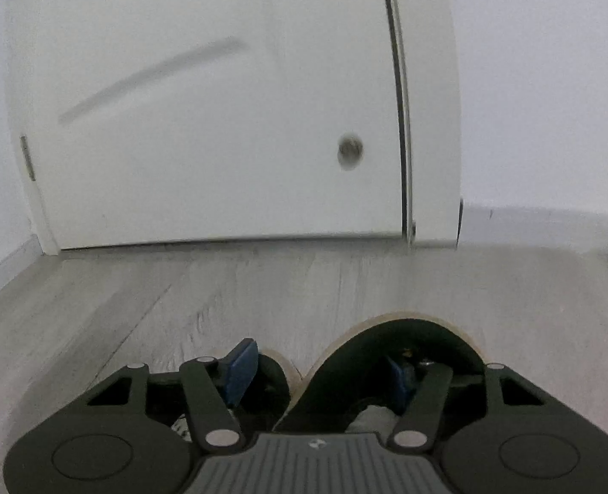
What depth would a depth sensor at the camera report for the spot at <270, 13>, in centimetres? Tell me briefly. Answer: 31.4cm from the camera.
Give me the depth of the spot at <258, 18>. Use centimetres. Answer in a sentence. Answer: I'd estimate 32.0cm.
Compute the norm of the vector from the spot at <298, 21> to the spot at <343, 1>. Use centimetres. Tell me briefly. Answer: Just about 6.1cm.
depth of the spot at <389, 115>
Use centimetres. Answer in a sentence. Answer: It's about 35.8cm away.
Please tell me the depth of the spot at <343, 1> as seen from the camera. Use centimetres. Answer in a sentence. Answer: The camera is 28.9cm from the spot at <343, 1>.
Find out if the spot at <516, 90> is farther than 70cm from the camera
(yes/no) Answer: No.
